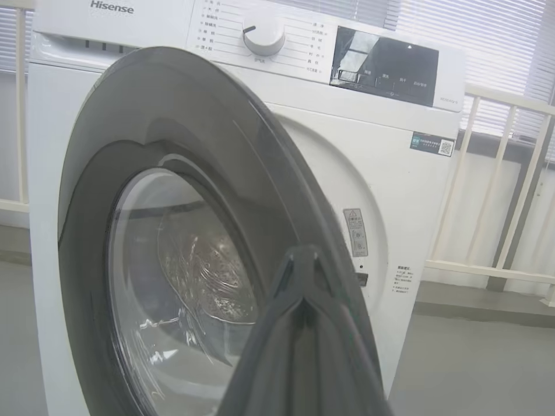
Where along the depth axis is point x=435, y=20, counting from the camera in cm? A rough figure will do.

110

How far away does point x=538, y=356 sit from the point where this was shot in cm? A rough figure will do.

99

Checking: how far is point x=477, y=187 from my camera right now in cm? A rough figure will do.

122

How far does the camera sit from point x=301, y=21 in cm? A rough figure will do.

37

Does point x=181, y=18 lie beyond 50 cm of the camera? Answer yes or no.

No.

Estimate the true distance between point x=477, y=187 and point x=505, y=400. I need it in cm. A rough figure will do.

83

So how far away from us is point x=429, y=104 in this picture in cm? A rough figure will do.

38

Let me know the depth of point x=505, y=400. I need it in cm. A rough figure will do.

78

